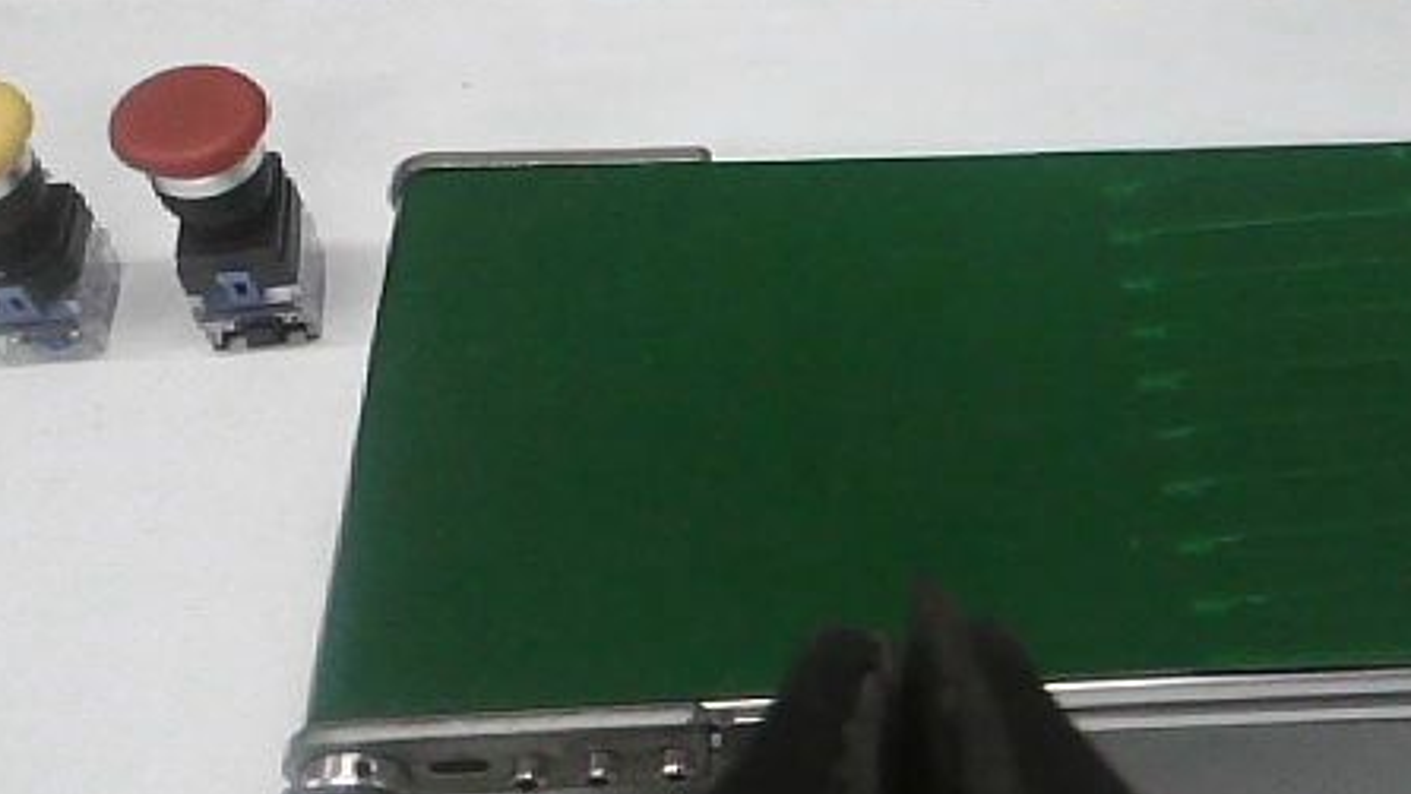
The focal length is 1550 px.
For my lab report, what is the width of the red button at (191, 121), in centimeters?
Side to side, the width of the red button at (191, 121) is about 3.7cm.
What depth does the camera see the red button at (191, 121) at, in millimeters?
From the viewpoint of this photo, the red button at (191, 121) is 392mm away.
